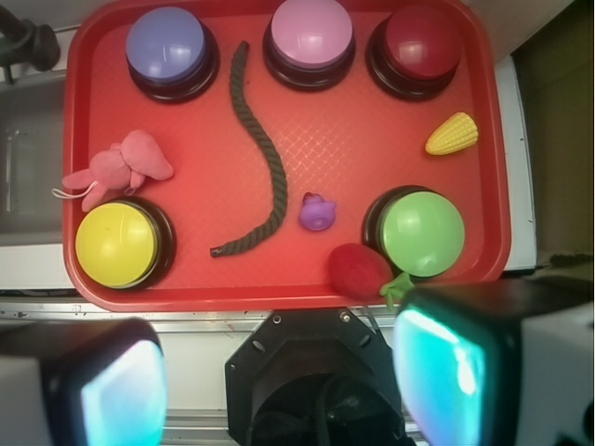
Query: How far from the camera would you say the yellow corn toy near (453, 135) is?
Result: 27.5 centimetres.
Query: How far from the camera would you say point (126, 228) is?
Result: 25.5 centimetres.
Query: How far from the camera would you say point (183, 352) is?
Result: 30.1 centimetres.
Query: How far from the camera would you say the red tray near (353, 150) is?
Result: 29.4 centimetres.
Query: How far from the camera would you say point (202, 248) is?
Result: 29.4 centimetres.
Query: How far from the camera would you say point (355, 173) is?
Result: 29.3 centimetres.
